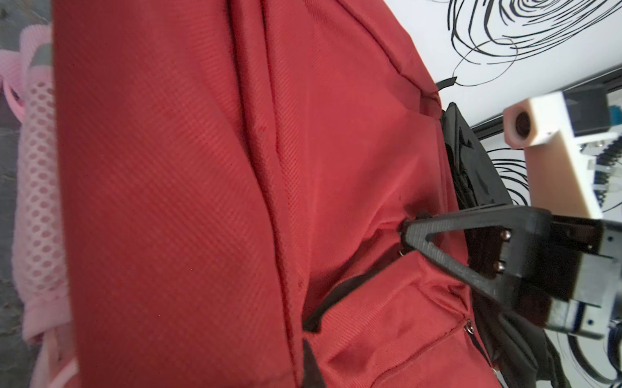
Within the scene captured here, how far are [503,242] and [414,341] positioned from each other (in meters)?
0.089

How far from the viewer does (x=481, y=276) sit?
20.6 cm

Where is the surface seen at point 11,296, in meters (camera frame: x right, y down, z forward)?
(-0.118, 0.038, 0.094)

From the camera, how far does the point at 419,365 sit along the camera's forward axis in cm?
19.1

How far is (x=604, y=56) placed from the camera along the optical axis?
0.647 meters

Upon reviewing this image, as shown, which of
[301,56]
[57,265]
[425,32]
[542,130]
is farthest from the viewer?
[425,32]

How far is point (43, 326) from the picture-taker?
0.073m

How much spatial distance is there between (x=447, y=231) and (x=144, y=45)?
22.3 centimetres

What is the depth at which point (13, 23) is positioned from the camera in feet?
0.380

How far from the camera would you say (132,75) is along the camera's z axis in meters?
0.056

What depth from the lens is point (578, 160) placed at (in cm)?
20.1

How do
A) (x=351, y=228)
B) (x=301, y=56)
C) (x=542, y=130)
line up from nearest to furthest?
(x=301, y=56)
(x=351, y=228)
(x=542, y=130)

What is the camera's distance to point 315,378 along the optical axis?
7.3 centimetres

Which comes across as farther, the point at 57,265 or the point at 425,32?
the point at 425,32

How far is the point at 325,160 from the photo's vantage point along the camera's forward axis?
156 millimetres

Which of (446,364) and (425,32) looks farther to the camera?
(425,32)

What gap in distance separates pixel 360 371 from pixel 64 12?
0.570ft

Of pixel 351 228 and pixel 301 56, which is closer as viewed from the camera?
pixel 301 56

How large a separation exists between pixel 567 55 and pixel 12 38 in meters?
0.872

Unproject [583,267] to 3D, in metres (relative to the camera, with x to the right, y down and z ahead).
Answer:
(0.158, 0.040, 0.181)

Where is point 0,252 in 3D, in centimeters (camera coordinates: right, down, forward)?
(-12.3, 2.2, 9.4)

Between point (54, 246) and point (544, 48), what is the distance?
2.702 ft

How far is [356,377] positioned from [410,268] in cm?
7.8
